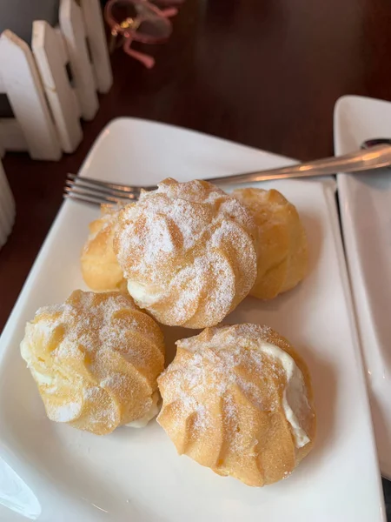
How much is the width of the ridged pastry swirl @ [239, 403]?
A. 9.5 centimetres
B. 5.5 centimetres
B
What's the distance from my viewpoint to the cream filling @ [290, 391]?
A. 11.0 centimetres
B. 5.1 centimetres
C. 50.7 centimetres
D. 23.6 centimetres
D
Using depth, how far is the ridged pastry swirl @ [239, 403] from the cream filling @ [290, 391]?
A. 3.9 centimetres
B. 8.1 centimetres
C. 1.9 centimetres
C
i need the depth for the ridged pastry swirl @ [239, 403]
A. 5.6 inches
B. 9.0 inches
B
